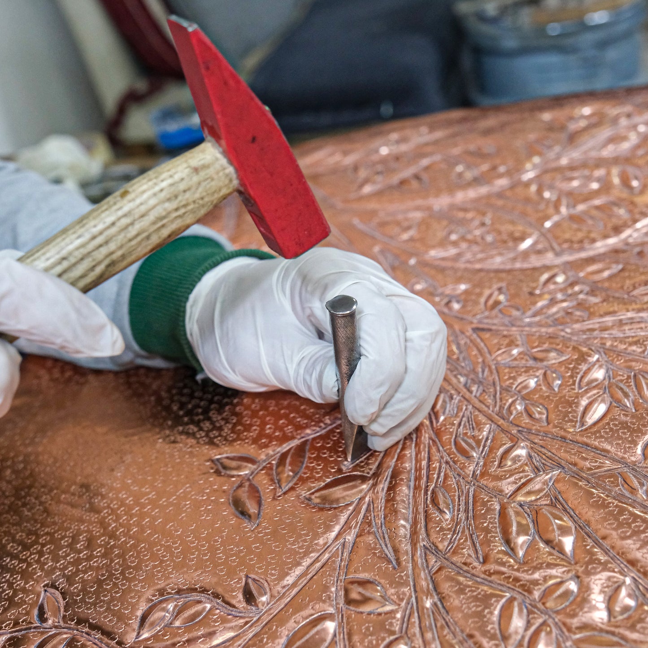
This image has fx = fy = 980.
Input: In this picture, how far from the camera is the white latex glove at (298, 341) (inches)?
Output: I'd estimate 16.9 in.
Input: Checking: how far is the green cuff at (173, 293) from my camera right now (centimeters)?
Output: Depth: 47.9 cm.
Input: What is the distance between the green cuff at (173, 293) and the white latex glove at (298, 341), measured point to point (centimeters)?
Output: I get 8.2 cm.
